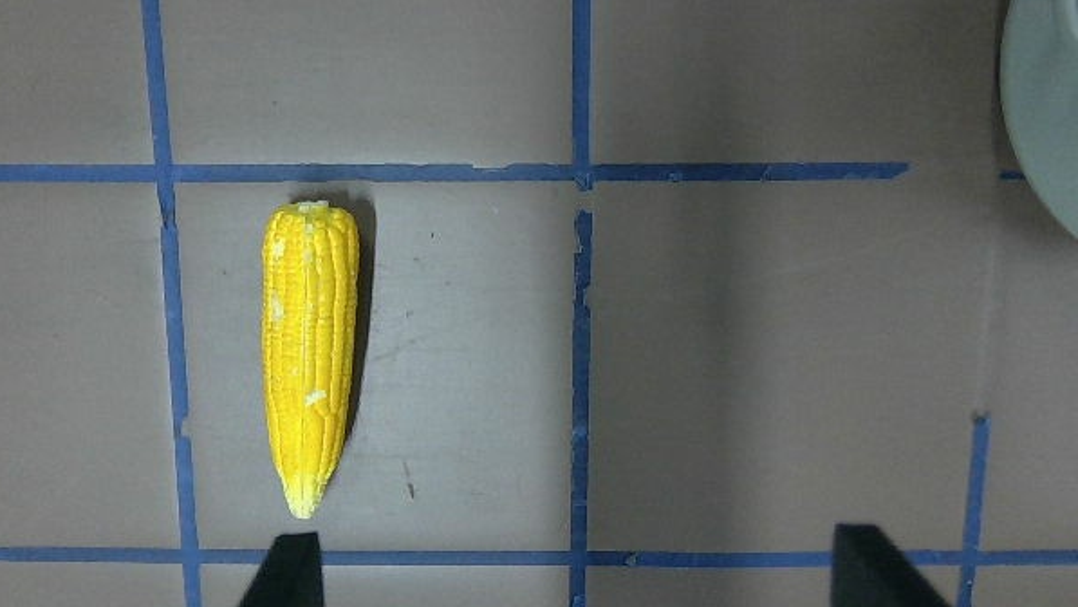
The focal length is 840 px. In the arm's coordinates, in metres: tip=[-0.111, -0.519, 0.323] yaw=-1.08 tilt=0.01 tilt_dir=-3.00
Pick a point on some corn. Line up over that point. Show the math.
Corn: at (313, 237)
Going straight down, the gripper lands at: (533, 278)
Error right in the image ~ -0.116 m
Error up in the image ~ 0.031 m
Image right, in the arm's axes = (cos(yaw), sin(yaw)) = (cos(-1.08), sin(-1.08)) = (0.471, -0.882)
Image up, in the arm's axes = (-sin(yaw), cos(yaw)) = (0.882, 0.471)
Move = error right * image right + error up * image up = -0.116 * (0.471, -0.882) + 0.031 * (0.882, 0.471) = (-0.027, 0.117) m
Goal = tip + move = (-0.111, -0.519) + (-0.027, 0.117) = (-0.138, -0.402) m
Distance to move = sqrt((-0.027)**2 + 0.117**2) = 0.120 m
Already lined up (within 0.02 m)? 0.120 >= 0.02, so no
